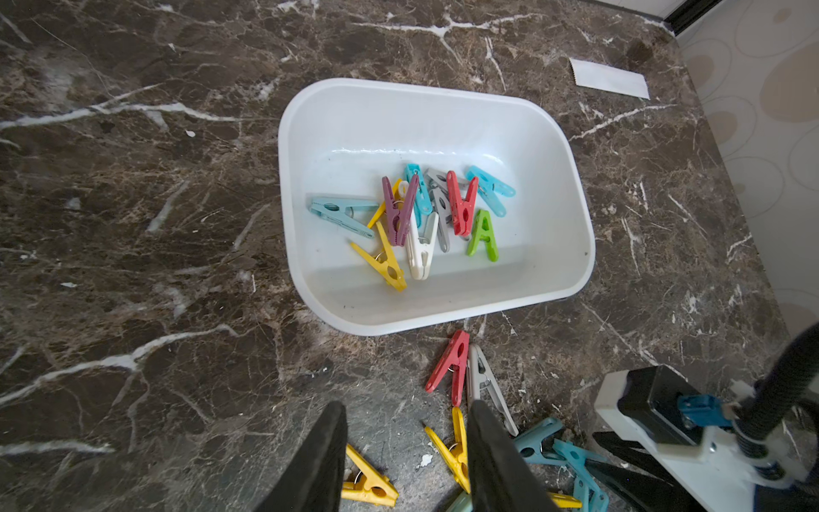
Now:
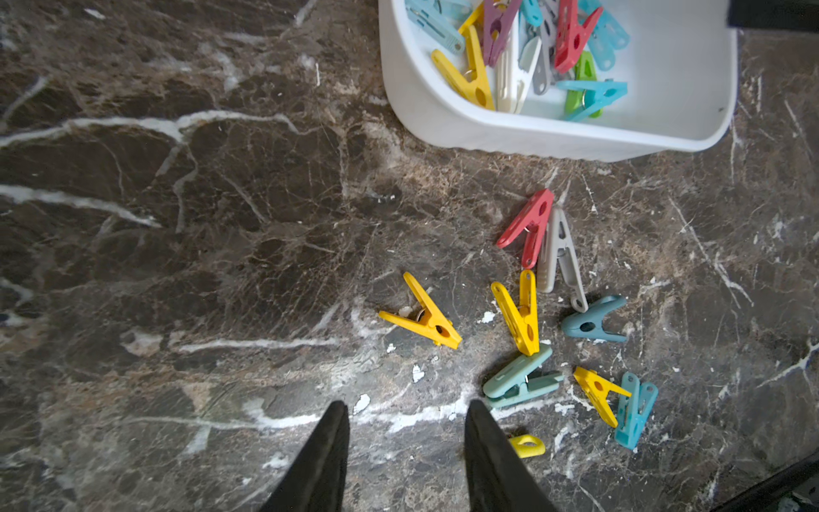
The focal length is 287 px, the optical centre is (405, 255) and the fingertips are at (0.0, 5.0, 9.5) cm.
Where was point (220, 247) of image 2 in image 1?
[168, 456]
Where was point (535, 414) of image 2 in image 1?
out of view
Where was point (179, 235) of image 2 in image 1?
[131, 454]
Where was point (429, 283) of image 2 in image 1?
[365, 441]
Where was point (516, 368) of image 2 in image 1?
[459, 507]
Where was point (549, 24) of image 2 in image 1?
[443, 200]
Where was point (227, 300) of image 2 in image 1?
[174, 505]
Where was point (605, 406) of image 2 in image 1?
out of view
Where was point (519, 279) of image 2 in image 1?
[452, 416]
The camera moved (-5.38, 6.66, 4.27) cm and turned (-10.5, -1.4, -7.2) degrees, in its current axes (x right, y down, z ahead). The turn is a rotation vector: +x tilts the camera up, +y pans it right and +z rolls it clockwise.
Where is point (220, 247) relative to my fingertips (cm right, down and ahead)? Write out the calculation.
Same point in image 1: (168, 456)
Lens distortion: small, but non-square pixels can throw off triangulation
Estimated depth ≈ 15.4 cm
Right of the camera = (x - centre x) * depth / focal length = (220 - 405) * 15.4 / 287 = -9.9 cm
Down from the camera = (y - centre y) * depth / focal length = (247 - 255) * 15.4 / 287 = -0.4 cm
From the fingertips = (right, down, depth) - fingertips = (-9.9, -0.4, 15.4) - (0.0, 5.0, 9.5) = (-9.9, -5.4, 5.9) cm
Between the fingers? no
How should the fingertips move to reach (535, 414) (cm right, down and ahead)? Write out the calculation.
Same point in image 1: out of view, so can't triangulate
Estimated depth ≈ 22.0 cm
Right of the camera ≈ 10.0 cm
Down from the camera ≈ 11.4 cm
From the fingertips = (right, down, depth) - fingertips = (10.0, 11.4, 22.0) - (0.0, 5.0, 9.5) = (10.0, 6.4, 12.5) cm
Between the fingers? no
